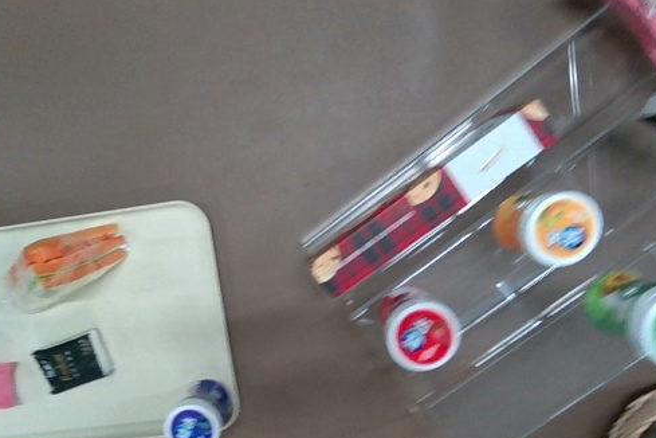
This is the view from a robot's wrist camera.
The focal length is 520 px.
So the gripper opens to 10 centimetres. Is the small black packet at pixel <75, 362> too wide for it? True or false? false
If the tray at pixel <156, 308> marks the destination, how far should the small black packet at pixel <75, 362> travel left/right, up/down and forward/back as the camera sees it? right: 8.6 centimetres, then up: 5.9 centimetres, then forward: 1.4 centimetres
